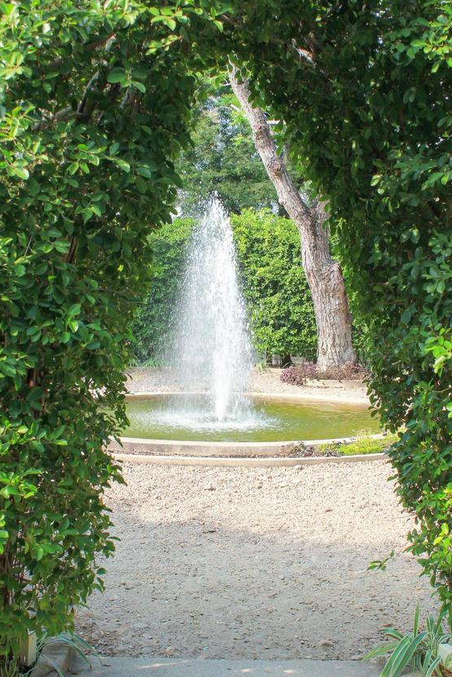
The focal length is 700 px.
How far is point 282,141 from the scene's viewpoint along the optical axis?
3440mm

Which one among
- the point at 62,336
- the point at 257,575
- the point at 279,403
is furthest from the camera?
the point at 279,403

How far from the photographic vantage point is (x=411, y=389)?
3.16 metres

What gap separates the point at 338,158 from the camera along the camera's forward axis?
3.04m

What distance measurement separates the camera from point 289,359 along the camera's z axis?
53.8 ft

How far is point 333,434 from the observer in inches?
361

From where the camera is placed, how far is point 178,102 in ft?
9.09

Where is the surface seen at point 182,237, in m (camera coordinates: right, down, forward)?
(-1.05, -2.46, 16.83)

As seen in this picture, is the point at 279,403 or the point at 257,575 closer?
the point at 257,575

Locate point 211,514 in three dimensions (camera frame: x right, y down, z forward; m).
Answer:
(-0.13, 1.57, 6.20)

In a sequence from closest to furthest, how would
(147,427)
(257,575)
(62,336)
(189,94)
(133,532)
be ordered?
(62,336)
(189,94)
(257,575)
(133,532)
(147,427)

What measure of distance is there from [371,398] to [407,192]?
1.11 m

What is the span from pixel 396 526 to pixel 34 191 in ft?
15.1

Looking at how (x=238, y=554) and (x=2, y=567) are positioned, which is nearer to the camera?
(x=2, y=567)

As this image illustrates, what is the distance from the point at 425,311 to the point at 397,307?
0.32 meters

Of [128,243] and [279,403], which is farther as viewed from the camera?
[279,403]

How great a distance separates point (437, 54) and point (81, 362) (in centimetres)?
173

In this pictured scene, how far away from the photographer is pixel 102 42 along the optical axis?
8.09ft

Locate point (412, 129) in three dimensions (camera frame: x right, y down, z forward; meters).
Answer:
(0.79, -0.88, 2.92)

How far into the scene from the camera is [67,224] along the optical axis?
236 cm

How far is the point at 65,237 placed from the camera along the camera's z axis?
2.56 meters

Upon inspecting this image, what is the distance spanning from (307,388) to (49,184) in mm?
11245

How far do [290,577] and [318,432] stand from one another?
14.9 feet
